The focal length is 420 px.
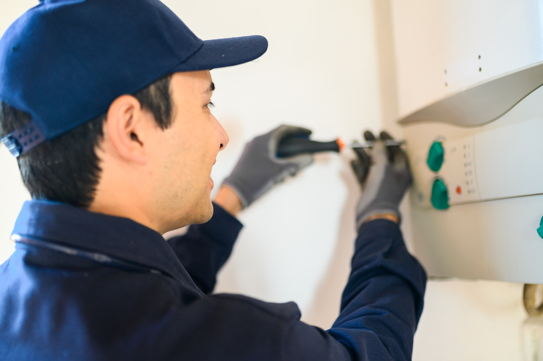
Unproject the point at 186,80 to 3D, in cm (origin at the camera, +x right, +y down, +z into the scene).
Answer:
(-11, -13, 59)

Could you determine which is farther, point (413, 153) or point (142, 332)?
point (413, 153)

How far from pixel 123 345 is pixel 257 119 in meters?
0.66

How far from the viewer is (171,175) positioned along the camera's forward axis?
1.88 feet

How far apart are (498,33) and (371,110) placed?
388 mm

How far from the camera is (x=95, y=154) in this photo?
1.74 ft

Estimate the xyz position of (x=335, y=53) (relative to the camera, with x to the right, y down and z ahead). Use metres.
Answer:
(0.16, -0.31, 1.05)

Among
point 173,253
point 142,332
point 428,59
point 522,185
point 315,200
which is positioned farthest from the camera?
point 315,200

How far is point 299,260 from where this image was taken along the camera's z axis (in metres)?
0.99

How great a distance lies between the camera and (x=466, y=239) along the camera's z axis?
0.84 m

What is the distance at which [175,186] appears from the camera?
1.90 feet

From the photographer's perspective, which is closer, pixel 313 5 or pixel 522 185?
pixel 522 185

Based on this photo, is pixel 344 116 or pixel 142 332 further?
pixel 344 116

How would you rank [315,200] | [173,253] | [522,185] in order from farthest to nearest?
[315,200], [522,185], [173,253]

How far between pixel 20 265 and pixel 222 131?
0.34 metres

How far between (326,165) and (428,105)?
275 mm

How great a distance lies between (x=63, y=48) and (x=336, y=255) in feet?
2.33

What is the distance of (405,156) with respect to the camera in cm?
101

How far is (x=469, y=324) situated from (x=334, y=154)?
0.54 metres

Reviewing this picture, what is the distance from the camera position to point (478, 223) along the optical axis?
0.81 m

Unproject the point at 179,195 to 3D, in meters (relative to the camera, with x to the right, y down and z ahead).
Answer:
(-0.12, 0.02, 0.58)

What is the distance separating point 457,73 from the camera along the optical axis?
2.57 feet

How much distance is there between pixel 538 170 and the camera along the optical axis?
0.67 metres
